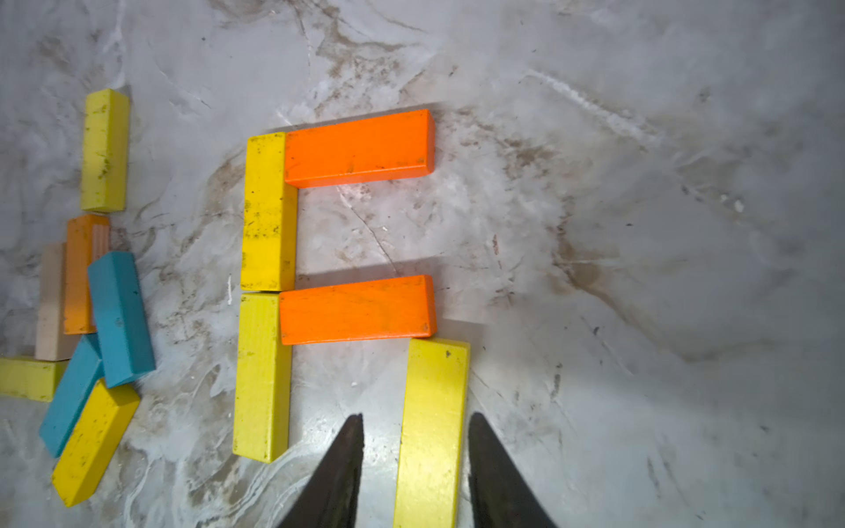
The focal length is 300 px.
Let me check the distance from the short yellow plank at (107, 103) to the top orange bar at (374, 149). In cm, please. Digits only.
24.1
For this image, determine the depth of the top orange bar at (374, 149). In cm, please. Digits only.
15.9
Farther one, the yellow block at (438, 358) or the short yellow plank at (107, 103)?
short yellow plank
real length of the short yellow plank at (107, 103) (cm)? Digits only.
9.2
